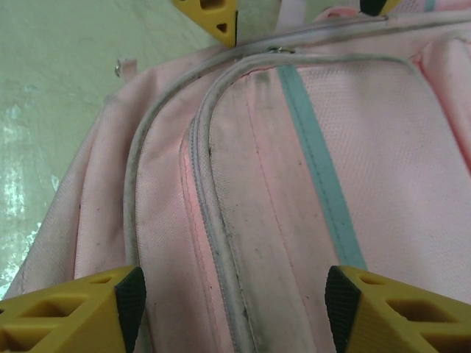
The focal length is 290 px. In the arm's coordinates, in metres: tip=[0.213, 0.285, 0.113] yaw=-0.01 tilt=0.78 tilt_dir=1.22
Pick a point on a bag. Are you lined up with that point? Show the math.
Bag: pixel (282, 157)
Spot straight below the gripper: (228, 276)
Error right in the picture ≈ 0.025 m
Error up in the picture ≈ 0.047 m
Picture right, in the arm's axes = (cos(yaw), sin(yaw)) = (cos(-0.01), sin(-0.01)) = (1.000, -0.010)
Picture up, in the arm's axes = (-sin(yaw), cos(yaw)) = (0.010, 1.000)
Move = error right × picture right + error up × picture up = 0.025 × (1.000, -0.010) + 0.047 × (0.010, 1.000) = (0.025, 0.047) m
Goal = tip + move = (0.213, 0.285) + (0.025, 0.047) = (0.238, 0.332) m
Distance to move = √(0.025² + 0.047²) = 0.053 m
Lined up (within 0.02 m)? 0.053 ≥ 0.02, so no
